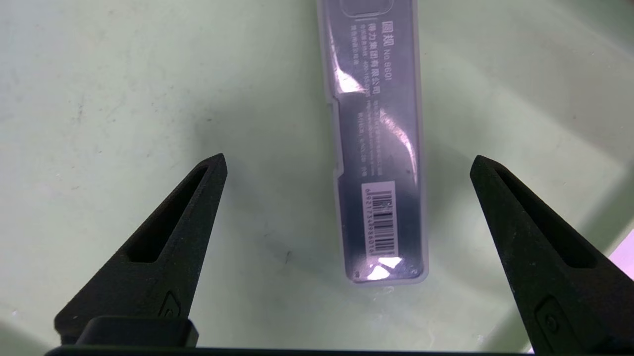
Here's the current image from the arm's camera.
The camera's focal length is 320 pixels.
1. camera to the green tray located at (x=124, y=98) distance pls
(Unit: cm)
About 13.8 centimetres.
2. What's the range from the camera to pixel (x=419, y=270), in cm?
The camera is 13.0 centimetres from pixel (x=419, y=270).
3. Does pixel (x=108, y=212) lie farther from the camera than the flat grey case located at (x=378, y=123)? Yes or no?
yes
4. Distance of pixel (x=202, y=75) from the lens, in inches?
Close to 5.3 inches.
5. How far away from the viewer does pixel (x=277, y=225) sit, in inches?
I'd estimate 5.7 inches.
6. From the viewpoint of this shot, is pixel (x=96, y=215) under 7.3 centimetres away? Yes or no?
no
